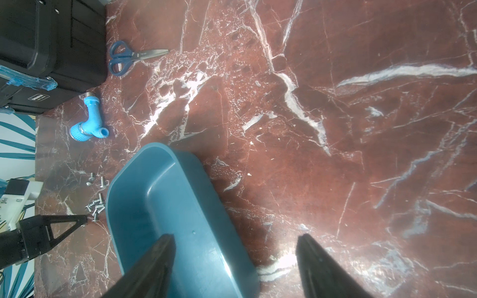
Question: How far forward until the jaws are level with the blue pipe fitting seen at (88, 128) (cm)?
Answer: 28.0 centimetres

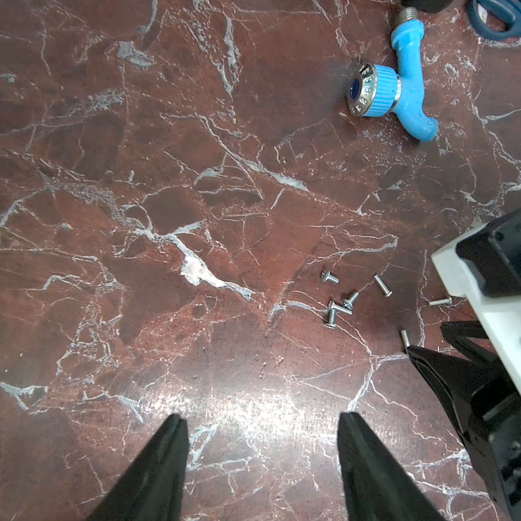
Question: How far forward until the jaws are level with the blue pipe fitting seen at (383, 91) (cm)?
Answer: 21.5 centimetres

